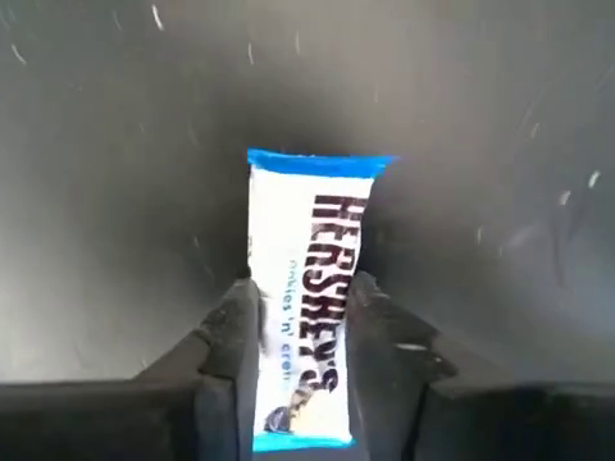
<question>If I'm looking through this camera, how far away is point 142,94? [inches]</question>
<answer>4.0</answer>
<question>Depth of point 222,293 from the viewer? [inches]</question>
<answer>4.5</answer>
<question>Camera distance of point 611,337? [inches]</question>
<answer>4.8</answer>
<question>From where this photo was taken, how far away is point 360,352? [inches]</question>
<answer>3.6</answer>
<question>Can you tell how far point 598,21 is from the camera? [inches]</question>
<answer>4.1</answer>
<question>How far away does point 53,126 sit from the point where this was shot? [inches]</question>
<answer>4.0</answer>
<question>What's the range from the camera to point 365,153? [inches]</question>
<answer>4.2</answer>
